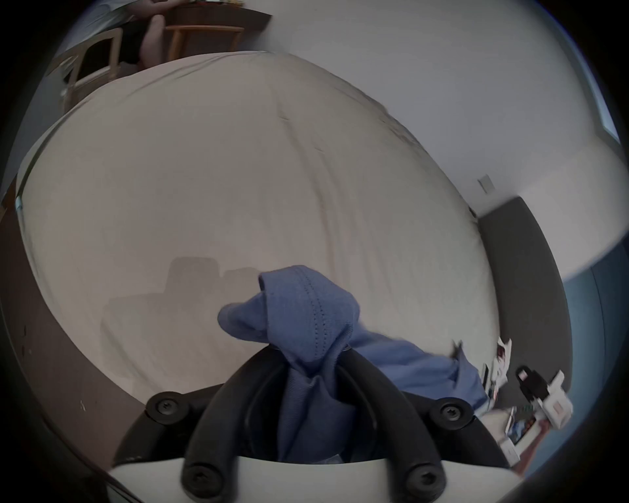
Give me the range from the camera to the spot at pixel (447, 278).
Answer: In camera coordinates, the spot at pixel (447, 278) has a depth of 43.9 centimetres.
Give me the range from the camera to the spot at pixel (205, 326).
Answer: In camera coordinates, the spot at pixel (205, 326) has a depth of 15.5 centimetres.
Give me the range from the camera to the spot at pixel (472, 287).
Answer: In camera coordinates, the spot at pixel (472, 287) has a depth of 55.5 centimetres.
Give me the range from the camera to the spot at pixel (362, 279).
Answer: In camera coordinates, the spot at pixel (362, 279) has a depth of 27.2 centimetres.
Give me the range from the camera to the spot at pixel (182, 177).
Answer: In camera coordinates, the spot at pixel (182, 177) has a depth of 19.1 centimetres.
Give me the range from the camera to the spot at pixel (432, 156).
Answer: In camera coordinates, the spot at pixel (432, 156) has a depth of 105.4 centimetres.
